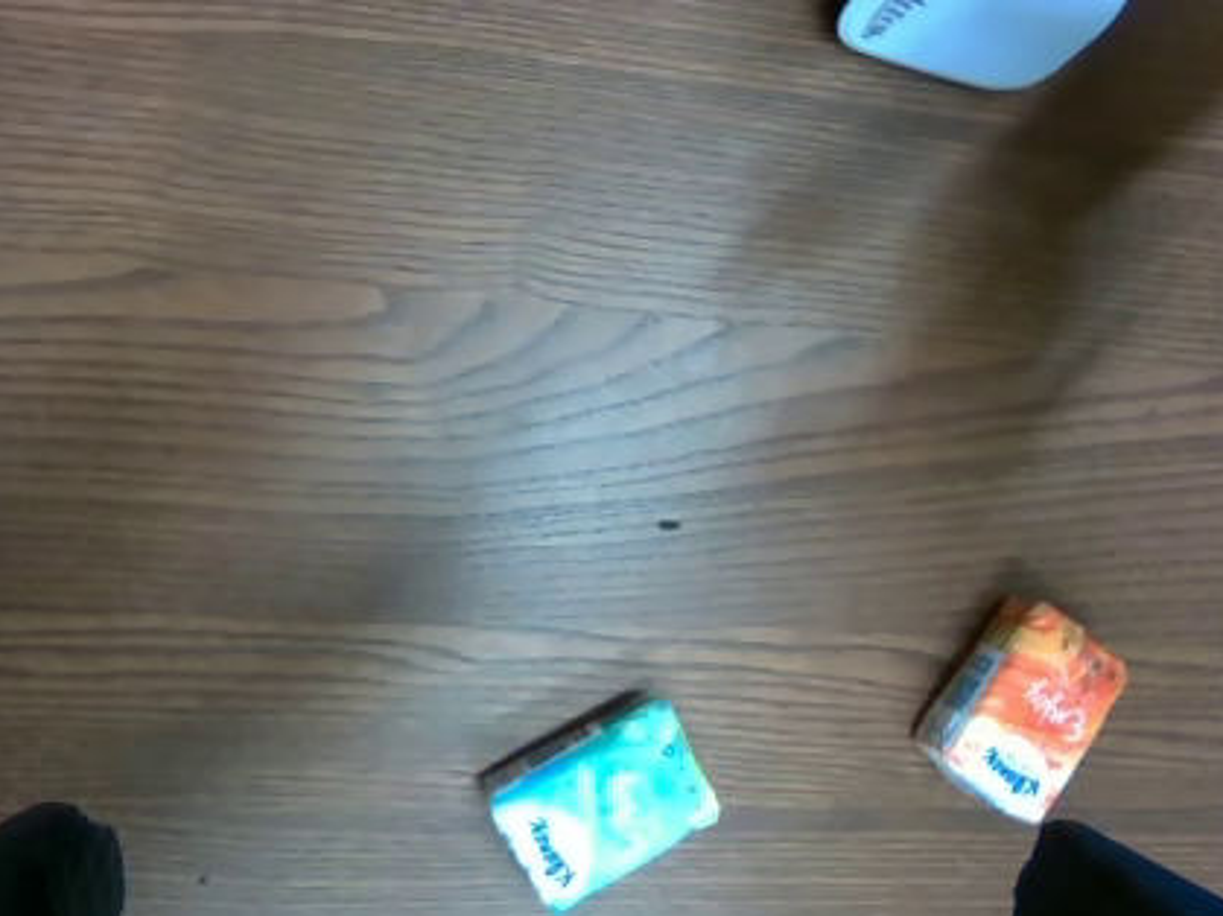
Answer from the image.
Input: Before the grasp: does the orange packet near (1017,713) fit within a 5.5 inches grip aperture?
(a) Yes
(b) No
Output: (a) Yes
